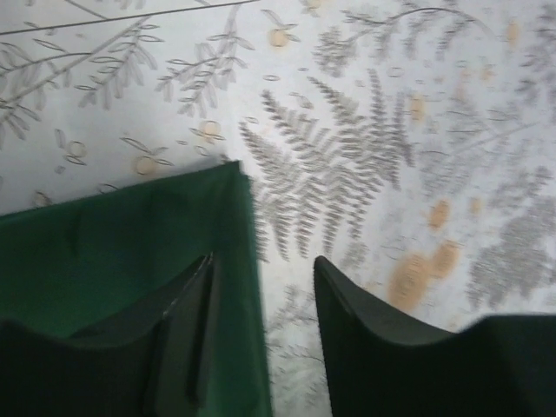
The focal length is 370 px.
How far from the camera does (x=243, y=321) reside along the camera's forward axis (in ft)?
0.633

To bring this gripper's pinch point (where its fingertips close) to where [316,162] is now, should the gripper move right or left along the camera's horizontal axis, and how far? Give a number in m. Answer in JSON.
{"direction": "right", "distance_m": 0.027}

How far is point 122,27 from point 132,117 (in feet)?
0.112

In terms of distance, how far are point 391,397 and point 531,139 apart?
346 mm

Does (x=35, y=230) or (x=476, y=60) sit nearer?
(x=35, y=230)

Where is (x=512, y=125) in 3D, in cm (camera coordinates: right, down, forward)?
(19.0, -6.7, 30.5)

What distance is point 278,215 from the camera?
0.198 metres

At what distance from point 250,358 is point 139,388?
14.6 cm

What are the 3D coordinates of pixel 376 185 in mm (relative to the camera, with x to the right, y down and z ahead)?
(61, -14, 234)

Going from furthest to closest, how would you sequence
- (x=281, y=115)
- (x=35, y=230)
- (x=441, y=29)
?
1. (x=441, y=29)
2. (x=281, y=115)
3. (x=35, y=230)

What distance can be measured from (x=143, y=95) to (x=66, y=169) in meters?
0.042

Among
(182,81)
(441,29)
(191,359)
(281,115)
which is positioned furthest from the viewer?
(441,29)

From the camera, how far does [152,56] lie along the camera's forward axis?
151 millimetres

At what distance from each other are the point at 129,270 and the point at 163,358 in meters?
0.091

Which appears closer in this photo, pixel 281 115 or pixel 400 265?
pixel 281 115

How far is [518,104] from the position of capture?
12.00 inches

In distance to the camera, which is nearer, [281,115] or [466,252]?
[281,115]

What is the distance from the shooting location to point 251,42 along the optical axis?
0.567ft

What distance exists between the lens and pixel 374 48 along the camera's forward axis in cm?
21.3

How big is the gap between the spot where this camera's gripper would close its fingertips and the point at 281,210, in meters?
0.054

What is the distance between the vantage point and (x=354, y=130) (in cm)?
21.6

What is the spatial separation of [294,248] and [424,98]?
0.429ft

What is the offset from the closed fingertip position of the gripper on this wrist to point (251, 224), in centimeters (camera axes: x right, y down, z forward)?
(-0.8, -1.2, 4.1)

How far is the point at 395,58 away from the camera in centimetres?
22.4

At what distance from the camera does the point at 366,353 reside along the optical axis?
7.3cm

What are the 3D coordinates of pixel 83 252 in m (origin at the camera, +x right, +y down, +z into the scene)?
(-0.078, 0.018, 0.147)

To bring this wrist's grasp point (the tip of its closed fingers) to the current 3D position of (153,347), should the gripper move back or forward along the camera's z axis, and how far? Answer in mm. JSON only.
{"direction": "back", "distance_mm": 79}
